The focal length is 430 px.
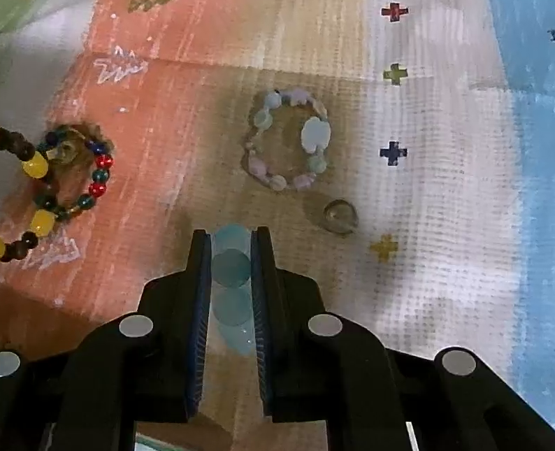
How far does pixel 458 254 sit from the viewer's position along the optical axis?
0.728 feet

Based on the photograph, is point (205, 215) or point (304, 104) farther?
point (304, 104)

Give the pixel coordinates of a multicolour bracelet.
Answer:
[78, 177]

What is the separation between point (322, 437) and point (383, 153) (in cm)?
16.0

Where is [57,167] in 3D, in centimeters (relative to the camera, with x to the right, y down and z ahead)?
(-14.2, -3.3, 25.1)

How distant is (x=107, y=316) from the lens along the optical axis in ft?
0.713

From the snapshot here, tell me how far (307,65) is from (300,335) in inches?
8.84

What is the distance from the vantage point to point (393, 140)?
24.8 cm

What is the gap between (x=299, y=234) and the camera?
0.232m

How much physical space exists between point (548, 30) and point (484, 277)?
0.686 feet

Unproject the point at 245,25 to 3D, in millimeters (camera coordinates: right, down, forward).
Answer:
(-21, -142, 283)

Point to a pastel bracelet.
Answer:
(290,140)

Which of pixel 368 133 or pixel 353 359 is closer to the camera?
pixel 353 359

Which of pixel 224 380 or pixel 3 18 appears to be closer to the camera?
pixel 224 380

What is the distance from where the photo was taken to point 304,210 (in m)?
0.237

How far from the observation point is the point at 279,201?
239 mm

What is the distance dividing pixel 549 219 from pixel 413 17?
0.560ft

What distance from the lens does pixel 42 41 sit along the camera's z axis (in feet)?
0.924

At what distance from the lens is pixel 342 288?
22.1 centimetres
